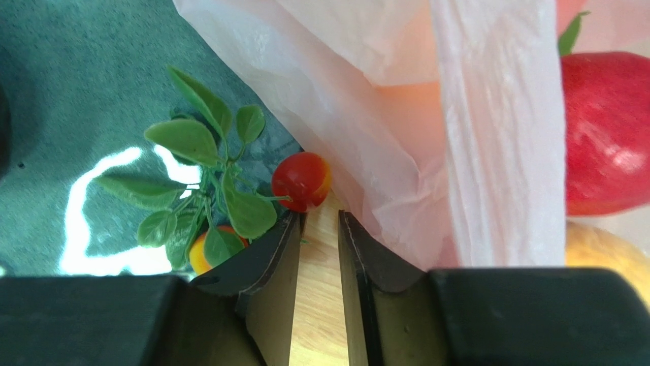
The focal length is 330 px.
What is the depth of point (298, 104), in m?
0.160
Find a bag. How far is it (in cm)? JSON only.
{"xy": [474, 153], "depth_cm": 15.7}
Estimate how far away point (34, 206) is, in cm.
14.6
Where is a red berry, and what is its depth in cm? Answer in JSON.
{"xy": [303, 181], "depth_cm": 13.8}
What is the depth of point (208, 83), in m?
0.151
